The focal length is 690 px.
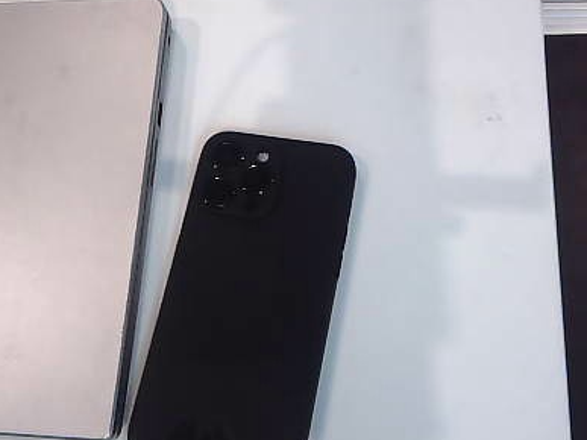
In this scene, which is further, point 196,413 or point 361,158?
point 361,158

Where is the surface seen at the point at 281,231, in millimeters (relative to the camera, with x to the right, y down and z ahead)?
(-6, 5, 324)

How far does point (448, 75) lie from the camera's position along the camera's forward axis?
35.3cm

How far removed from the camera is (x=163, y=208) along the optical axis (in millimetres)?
354

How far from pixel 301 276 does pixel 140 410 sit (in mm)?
92

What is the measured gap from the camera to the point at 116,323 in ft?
1.049

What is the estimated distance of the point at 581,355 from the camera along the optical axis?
0.472 metres

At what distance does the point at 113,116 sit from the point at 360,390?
7.19 inches

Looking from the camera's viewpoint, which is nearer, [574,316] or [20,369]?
[20,369]

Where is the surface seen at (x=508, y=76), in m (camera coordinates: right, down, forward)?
(0.108, -0.072, 0.348)

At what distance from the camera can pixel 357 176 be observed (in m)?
0.344

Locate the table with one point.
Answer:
[442, 123]

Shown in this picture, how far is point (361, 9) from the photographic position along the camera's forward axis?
371 millimetres

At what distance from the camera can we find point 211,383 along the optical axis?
0.309 m

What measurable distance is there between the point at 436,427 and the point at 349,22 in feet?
0.684

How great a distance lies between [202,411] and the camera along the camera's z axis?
308 mm

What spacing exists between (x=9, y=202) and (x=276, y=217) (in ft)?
0.451

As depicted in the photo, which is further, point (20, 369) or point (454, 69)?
point (454, 69)
